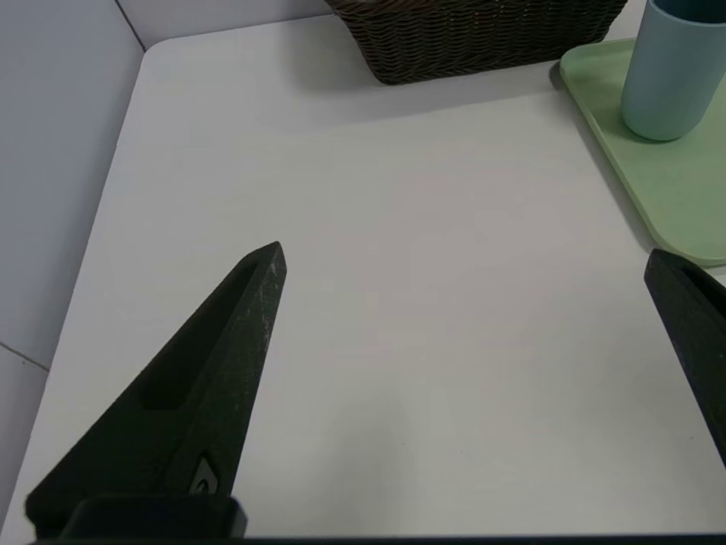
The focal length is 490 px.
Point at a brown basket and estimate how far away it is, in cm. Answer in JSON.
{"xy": [426, 38], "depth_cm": 43.2}
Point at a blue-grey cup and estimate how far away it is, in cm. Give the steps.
Position in the image: (691, 29)
Edges: (634, 46), (722, 76)
Size in pixels = sqrt((722 - 634)^2 + (76 - 46)^2) = 93 px
Real size ≈ 6.6 cm
Depth = focal length * real size / size in pixels = 490 * 6.6 / 93 = 34.8 cm
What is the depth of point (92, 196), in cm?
42.9
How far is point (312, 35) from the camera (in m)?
0.55
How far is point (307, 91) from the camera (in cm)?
48.9
